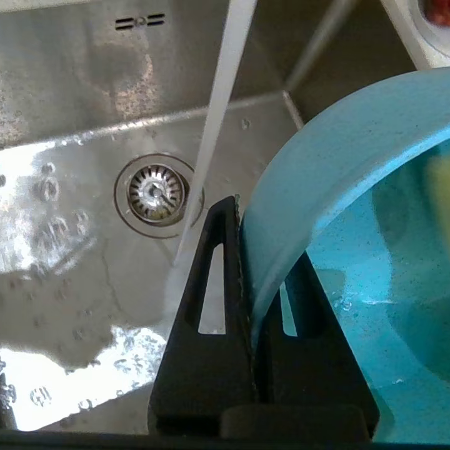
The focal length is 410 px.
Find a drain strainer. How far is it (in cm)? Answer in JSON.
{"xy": [153, 179], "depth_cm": 52.7}
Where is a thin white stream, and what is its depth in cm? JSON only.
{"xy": [234, 33], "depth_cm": 19.9}
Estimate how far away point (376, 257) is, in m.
0.165
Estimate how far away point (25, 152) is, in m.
0.502
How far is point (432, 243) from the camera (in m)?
0.158
